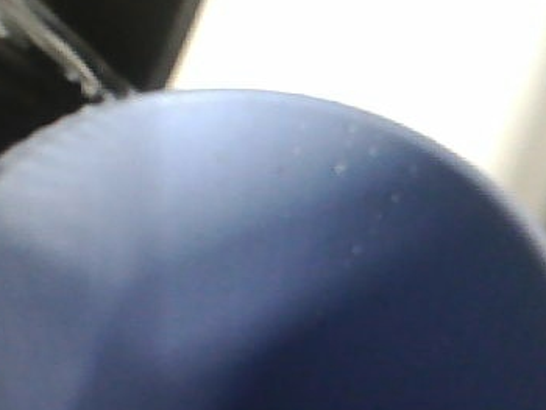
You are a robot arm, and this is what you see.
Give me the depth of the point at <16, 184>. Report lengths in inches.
4.3 inches
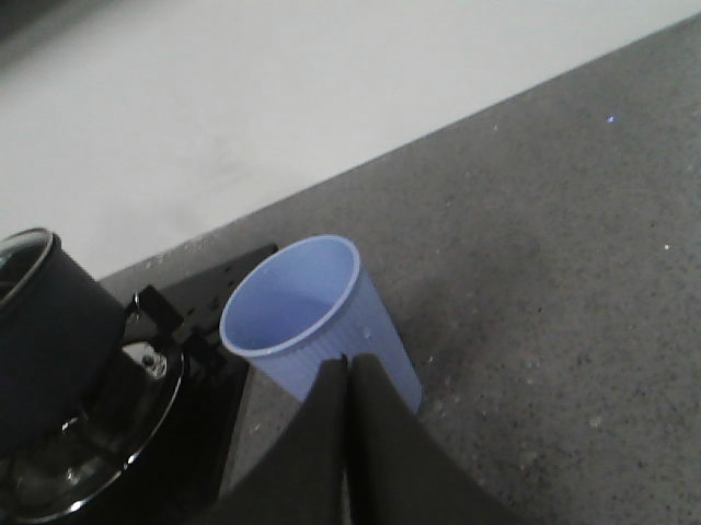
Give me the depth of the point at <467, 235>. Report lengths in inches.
16.7 inches
